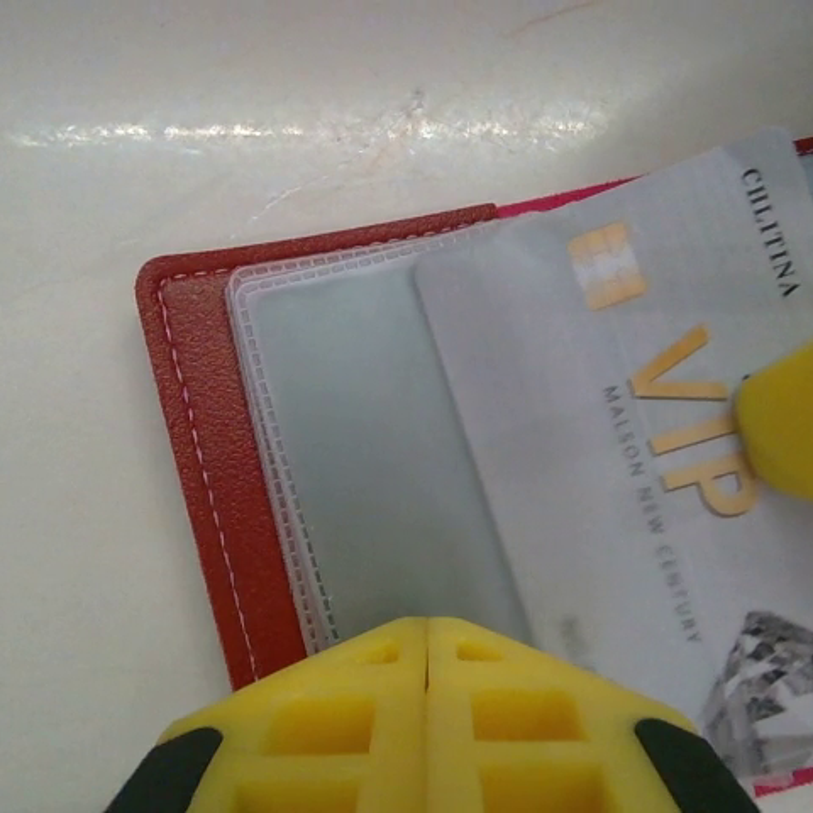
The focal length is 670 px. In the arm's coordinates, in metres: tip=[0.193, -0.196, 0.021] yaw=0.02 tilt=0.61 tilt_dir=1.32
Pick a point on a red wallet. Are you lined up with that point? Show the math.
Red wallet: at (205, 492)
Spot straight below the gripper: (416, 638)
Error right in the image ≈ -0.032 m
Error up in the image ≈ 0.023 m
Image right, in the arm's axes = (cos(yaw), sin(yaw)) = (cos(0.02), sin(0.02)) = (1.000, 0.020)
Image up, in the arm's axes = (-sin(yaw), cos(yaw)) = (-0.020, 1.000)
Move = error right * image right + error up * image up = -0.032 * (1.000, 0.020) + 0.023 * (-0.020, 1.000) = (-0.032, 0.022) m
Target = tip + move = (0.193, -0.196) + (-0.032, 0.022) = (0.161, -0.174) m
Length of the move = sqrt((-0.032)^2 + 0.022^2) = 0.039 m
Lined up (within 0.02 m)? 0.039 >= 0.02, so no
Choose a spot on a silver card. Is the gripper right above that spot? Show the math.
Silver card: at (586, 492)
Spot straight below the gripper: (416, 638)
Error right in the image ≈ 0.024 m
Error up in the image ≈ 0.023 m
Image right, in the arm's axes = (cos(yaw), sin(yaw)) = (cos(0.02), sin(0.02)) = (1.000, 0.020)
Image up, in the arm's axes = (-sin(yaw), cos(yaw)) = (-0.020, 1.000)
Move = error right * image right + error up * image up = 0.024 * (1.000, 0.020) + 0.023 * (-0.020, 1.000) = (0.024, 0.023) m
Target = tip + move = (0.193, -0.196) + (0.024, 0.023) = (0.217, -0.173) m
Length of the move = sqrt(0.024^2 + 0.023^2) = 0.033 m
Lined up (within 0.02 m)? 0.033 >= 0.02, so no
